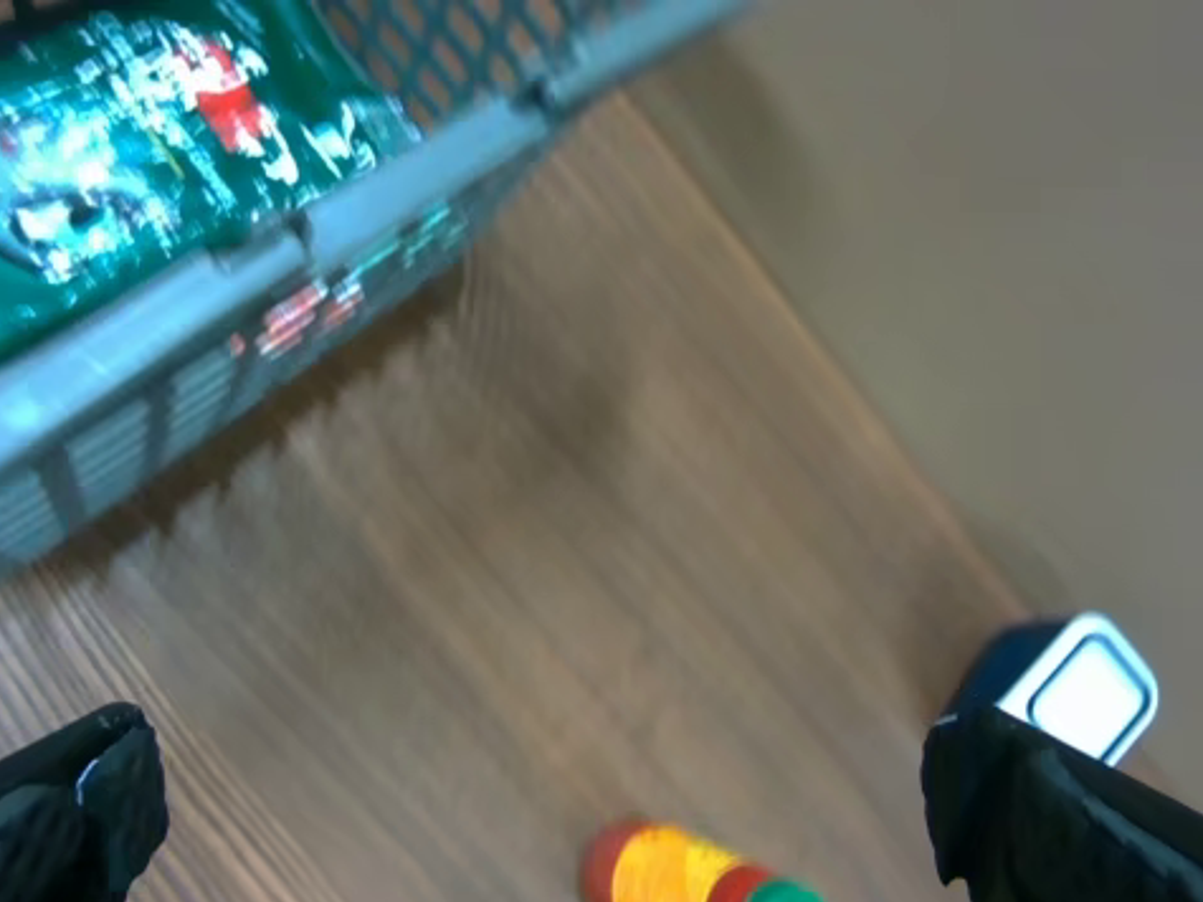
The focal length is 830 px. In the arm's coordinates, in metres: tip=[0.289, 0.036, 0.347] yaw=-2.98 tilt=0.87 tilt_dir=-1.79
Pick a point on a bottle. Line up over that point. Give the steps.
Bottle: pixel (652, 870)
Where the gripper would land: (257, 737)
Error right in the image ≈ 0.183 m
Error up in the image ≈ -0.058 m
Image right, in the arm's axes = (cos(yaw), sin(yaw)) = (cos(-2.98), sin(-2.98)) = (-0.987, -0.161)
Image up, in the arm's axes = (-sin(yaw), cos(yaw)) = (0.161, -0.987)
Move = error right × image right + error up × image up = 0.183 × (-0.987, -0.161) + (-0.058) × (0.161, -0.987) = (-0.190, 0.028) m
Target = tip + move = (0.289, 0.036) + (-0.190, 0.028) = (0.099, 0.064) m
Distance to move = √((-0.190)² + 0.028²) = 0.192 m
Already lined up (within 0.02 m)? 0.192 ≥ 0.02, so no
